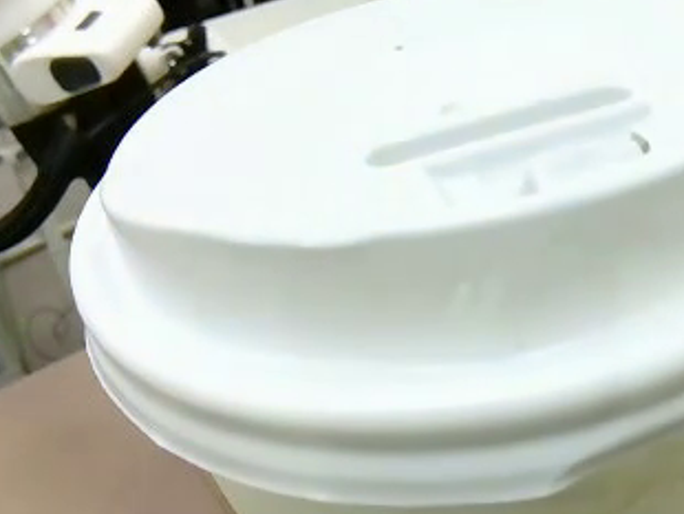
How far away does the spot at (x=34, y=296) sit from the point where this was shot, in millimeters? 2939
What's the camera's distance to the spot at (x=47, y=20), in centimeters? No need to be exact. 44
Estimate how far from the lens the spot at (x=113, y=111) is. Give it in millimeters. 494
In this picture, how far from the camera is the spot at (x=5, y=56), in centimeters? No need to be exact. 43
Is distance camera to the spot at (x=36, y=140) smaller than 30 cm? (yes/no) No.
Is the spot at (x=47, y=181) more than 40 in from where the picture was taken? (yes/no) No.
